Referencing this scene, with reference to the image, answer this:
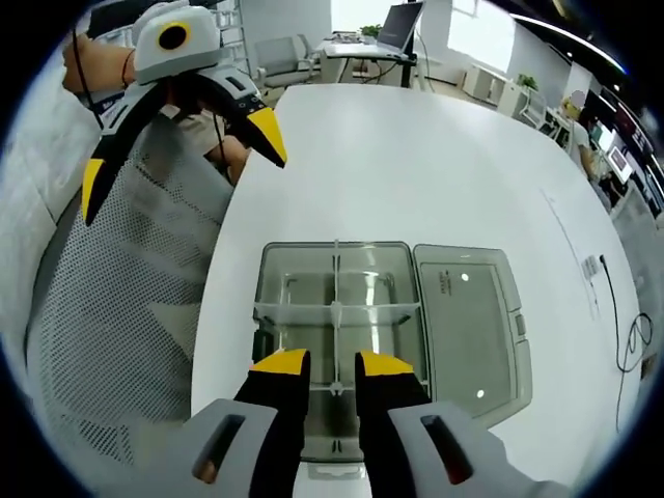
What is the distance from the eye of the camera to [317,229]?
0.237 metres

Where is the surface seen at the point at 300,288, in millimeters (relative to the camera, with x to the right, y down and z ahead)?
(-30, 33, 200)

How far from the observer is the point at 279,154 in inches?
5.43

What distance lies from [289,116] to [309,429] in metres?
0.514

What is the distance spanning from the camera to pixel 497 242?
22.5 centimetres

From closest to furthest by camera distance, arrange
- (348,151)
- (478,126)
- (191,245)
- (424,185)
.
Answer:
(191,245) < (424,185) < (348,151) < (478,126)

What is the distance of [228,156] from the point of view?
840 millimetres

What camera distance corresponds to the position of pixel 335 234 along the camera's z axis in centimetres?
23.3

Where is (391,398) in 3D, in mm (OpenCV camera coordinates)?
(22, 55, 68)

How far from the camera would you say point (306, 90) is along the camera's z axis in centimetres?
50.4

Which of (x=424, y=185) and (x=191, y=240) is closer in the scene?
(x=191, y=240)

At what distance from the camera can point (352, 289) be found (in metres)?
0.198

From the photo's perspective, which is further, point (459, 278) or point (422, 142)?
point (422, 142)

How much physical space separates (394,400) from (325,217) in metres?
0.206

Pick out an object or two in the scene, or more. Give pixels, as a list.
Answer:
- mesh chair (115, 312)
- open clear plastic box (337, 312)

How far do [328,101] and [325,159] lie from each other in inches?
10.72

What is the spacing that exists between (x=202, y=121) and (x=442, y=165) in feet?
3.690

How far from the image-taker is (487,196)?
0.268m
